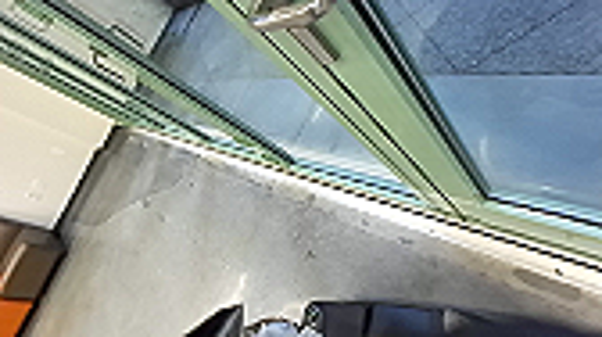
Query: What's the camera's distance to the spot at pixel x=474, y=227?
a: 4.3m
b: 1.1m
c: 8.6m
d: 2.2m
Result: b
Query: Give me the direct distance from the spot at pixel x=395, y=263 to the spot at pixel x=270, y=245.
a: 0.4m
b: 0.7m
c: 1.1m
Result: b
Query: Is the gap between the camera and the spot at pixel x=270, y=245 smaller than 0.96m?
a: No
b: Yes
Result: a
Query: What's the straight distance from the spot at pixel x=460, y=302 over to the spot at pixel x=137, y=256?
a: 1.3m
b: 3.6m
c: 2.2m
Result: c
